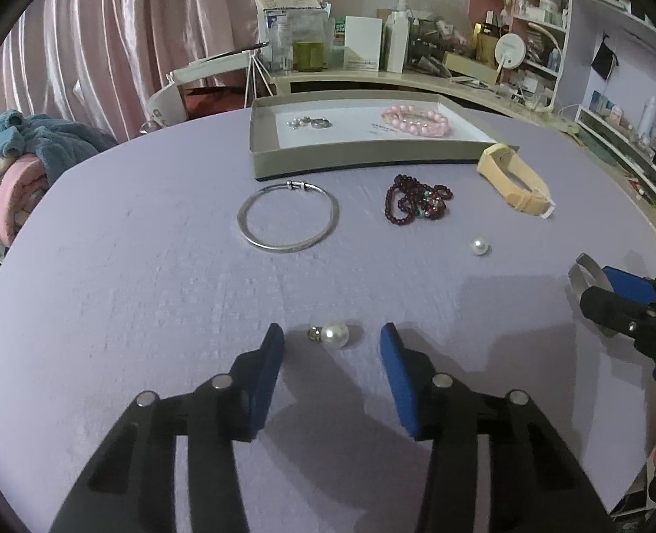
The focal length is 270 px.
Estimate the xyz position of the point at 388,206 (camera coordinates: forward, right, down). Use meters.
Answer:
(0.187, 0.044, -0.044)

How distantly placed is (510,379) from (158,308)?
0.205m

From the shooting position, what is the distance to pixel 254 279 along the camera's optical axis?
5.95 inches

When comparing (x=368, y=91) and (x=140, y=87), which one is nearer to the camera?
(x=368, y=91)

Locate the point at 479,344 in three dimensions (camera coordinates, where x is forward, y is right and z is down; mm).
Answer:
(122, 81, 42)

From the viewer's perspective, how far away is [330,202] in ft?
0.637

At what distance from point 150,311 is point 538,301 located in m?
0.249

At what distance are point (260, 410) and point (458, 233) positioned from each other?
6.58 inches

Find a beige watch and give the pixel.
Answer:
(515, 180)

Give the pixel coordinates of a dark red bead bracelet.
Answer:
(414, 202)

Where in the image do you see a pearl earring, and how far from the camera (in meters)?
(334,334), 0.123 meters

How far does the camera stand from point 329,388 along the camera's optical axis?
0.368 ft

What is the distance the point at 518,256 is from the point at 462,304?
7.3cm

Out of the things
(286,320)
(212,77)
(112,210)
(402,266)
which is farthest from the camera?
(212,77)

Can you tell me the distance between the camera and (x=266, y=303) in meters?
0.141

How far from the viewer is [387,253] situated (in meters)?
0.163

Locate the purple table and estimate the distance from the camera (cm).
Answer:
(138,286), 14.7 cm

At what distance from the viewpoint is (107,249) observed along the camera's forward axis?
0.560 ft

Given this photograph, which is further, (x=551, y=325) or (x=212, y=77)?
(x=212, y=77)

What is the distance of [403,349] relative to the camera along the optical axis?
0.096 metres

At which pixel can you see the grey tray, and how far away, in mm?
(334, 156), 210 mm

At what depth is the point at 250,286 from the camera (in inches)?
5.84

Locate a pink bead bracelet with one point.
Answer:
[414,119]
